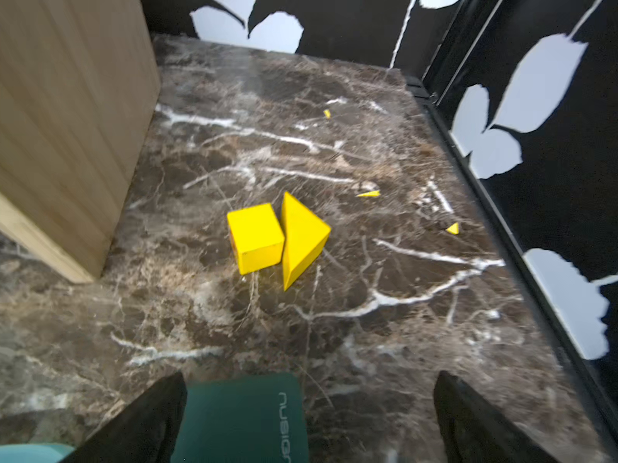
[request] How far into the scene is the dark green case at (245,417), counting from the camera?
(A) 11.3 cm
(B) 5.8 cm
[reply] (A)
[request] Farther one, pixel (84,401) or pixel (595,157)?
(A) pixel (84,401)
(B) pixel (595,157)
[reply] (B)
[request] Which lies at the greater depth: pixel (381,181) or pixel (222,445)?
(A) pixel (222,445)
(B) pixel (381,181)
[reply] (B)
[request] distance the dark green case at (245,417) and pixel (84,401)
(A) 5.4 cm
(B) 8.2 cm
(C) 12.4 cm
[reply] (B)
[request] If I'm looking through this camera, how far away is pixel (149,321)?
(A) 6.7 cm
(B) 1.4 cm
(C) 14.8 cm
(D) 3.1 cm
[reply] (C)
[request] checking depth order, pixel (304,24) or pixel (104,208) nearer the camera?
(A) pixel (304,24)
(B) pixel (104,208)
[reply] (B)
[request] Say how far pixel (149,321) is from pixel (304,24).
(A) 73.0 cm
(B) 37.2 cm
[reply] (B)
